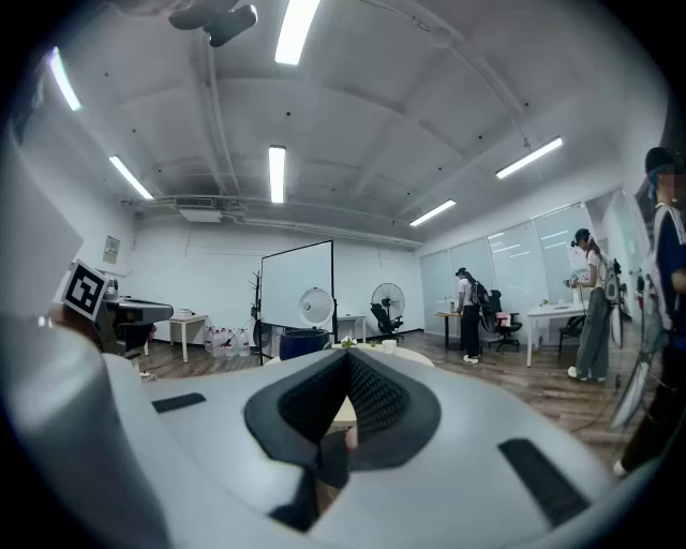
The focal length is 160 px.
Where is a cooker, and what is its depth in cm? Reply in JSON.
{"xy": [304, 343], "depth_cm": 75.0}
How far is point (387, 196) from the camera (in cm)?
403.8
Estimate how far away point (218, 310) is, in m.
2.883
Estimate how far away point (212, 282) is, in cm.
295.7
